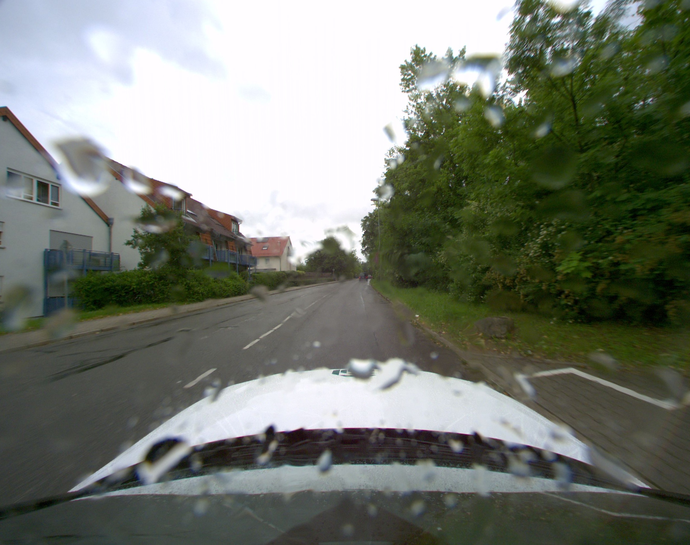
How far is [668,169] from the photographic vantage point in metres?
5.21

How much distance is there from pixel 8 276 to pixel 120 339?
1328 cm

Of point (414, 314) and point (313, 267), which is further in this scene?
point (313, 267)

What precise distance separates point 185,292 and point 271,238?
1555 inches

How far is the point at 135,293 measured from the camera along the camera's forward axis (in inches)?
607

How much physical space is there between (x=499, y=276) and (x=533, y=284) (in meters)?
1.21

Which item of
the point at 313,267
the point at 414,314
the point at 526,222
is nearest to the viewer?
the point at 526,222

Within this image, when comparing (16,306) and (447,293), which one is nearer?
(447,293)

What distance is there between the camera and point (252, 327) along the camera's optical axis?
748 centimetres

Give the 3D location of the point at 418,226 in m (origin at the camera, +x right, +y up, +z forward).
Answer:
(4.27, 2.72, 16.18)

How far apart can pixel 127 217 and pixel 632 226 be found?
1016 inches

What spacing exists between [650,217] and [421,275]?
12.5m

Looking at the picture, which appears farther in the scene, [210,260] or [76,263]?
[210,260]

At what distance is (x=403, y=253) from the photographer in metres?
19.2

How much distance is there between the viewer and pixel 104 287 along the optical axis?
46.5 feet

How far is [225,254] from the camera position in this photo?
24878 millimetres

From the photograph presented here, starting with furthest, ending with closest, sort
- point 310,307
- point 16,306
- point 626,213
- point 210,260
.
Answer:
point 210,260 → point 16,306 → point 310,307 → point 626,213

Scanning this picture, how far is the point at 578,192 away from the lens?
20.2 ft

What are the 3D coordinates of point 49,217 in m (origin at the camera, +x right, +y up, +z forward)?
(-17.85, 3.12, 15.32)

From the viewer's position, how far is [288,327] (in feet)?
24.4

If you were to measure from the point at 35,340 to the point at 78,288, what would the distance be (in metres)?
9.07

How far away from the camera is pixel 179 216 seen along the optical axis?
16.6 metres

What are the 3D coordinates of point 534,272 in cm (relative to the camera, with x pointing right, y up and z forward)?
(393, -3, 550)
